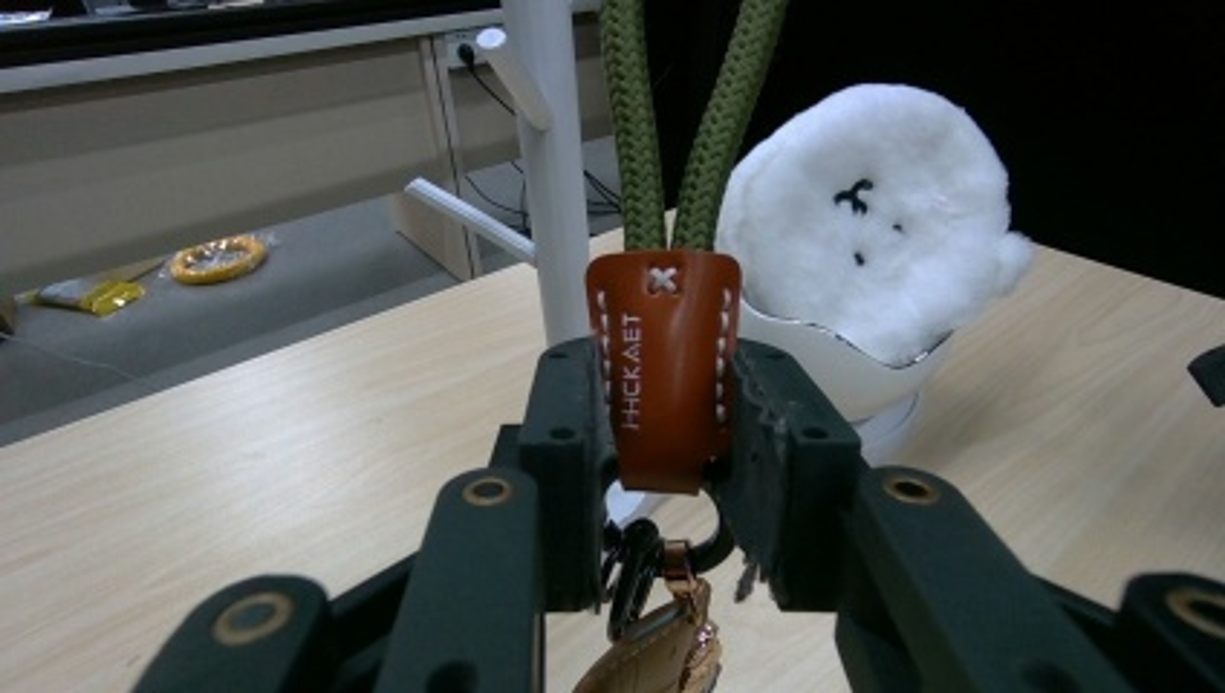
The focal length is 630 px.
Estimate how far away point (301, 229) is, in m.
2.25
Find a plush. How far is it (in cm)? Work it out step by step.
Location: (873, 243)
Opposite edges: (794, 120), (950, 332)
Apparent span = sqrt((950 - 794)^2 + (332 - 120)^2) = 263 px
Real span: about 12.0 cm
Depth = focal length * real span / apparent span = 630 * 12.0 / 263 = 28.7 cm
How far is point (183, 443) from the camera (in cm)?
35.4
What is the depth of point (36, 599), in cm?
27.3
